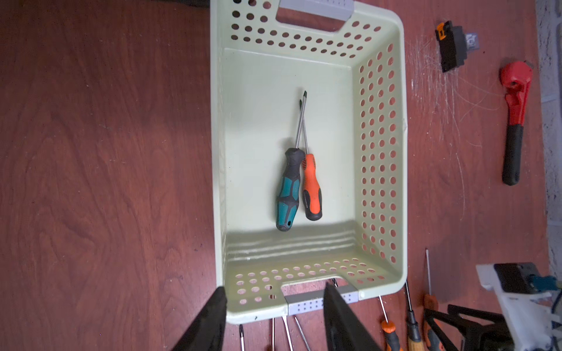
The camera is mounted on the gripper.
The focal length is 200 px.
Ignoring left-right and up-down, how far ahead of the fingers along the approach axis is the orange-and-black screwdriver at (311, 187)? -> 16.4cm
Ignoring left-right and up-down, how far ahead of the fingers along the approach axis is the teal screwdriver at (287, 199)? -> 14.4cm
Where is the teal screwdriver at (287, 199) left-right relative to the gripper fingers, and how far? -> right: 1.3cm
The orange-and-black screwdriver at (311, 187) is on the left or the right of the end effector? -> right
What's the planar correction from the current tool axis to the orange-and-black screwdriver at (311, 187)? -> right: 4.4cm, down: 3.9cm
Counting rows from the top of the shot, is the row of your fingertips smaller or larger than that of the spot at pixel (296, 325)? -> smaller
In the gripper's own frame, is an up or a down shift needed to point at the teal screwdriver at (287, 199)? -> down
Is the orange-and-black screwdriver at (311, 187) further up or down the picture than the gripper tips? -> up
